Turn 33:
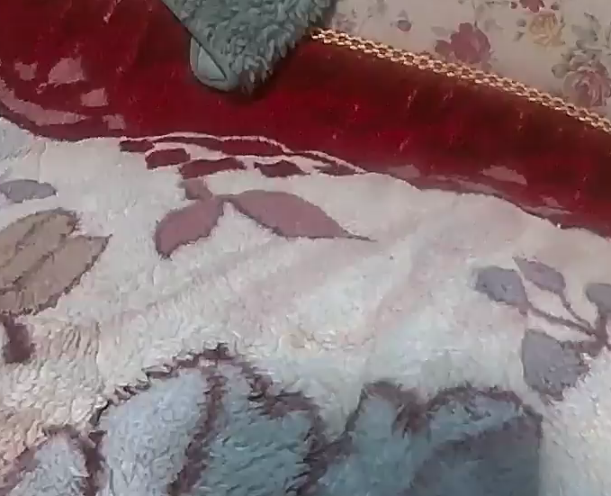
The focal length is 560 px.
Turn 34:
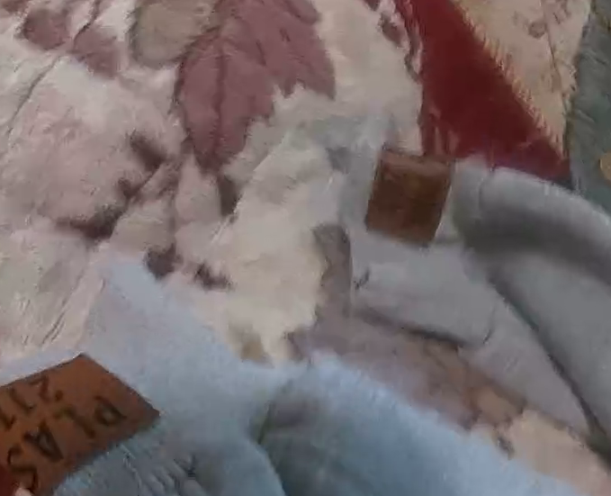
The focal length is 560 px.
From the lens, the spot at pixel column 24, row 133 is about 165 millimeters away.
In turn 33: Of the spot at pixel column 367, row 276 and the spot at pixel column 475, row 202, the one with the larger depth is the spot at pixel column 475, row 202.
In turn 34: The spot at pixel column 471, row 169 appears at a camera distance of 258 millimeters.
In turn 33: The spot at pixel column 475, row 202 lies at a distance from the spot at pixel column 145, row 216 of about 138 millimeters.
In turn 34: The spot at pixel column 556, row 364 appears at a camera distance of 253 millimeters.
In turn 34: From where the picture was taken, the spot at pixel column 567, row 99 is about 400 millimeters away.
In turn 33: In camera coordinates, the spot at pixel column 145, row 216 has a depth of 215 millimeters.
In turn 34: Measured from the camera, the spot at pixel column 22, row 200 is 166 millimeters away.
